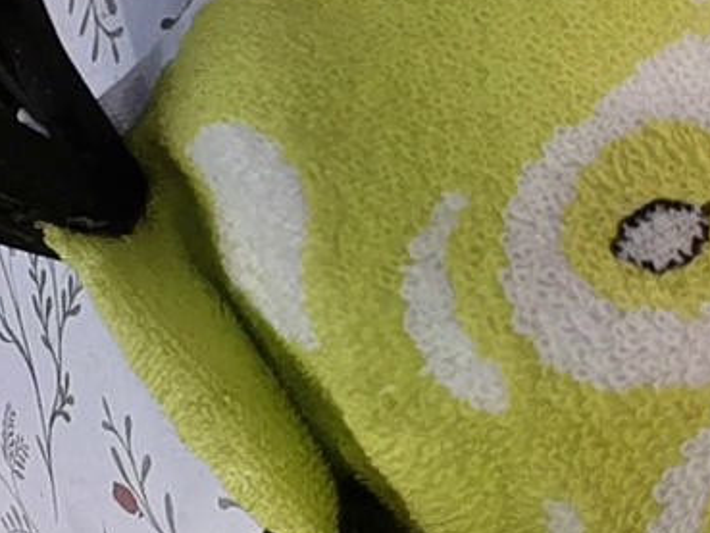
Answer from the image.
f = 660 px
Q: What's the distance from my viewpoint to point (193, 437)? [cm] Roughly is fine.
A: 9 centimetres
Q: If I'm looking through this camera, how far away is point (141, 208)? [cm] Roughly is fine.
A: 11 centimetres
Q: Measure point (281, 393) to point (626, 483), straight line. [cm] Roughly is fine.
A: 5 centimetres
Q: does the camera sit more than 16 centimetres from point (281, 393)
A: no
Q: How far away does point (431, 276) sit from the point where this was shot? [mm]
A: 79 millimetres
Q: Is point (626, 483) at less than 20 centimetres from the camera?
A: yes
